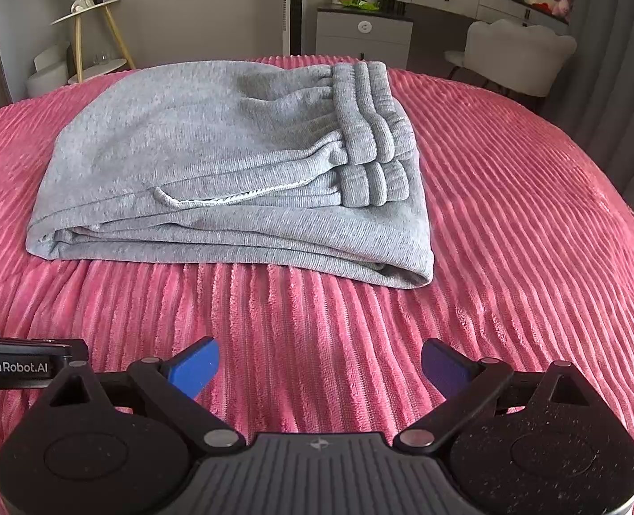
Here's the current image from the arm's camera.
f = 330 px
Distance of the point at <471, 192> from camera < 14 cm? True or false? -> False
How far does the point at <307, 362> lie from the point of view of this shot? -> 16.8 cm
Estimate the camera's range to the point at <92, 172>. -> 20.9 cm
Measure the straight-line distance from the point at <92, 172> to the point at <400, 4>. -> 137.2 cm
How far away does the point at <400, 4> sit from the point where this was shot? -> 103.6 cm
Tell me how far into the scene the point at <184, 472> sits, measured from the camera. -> 4.4 cm
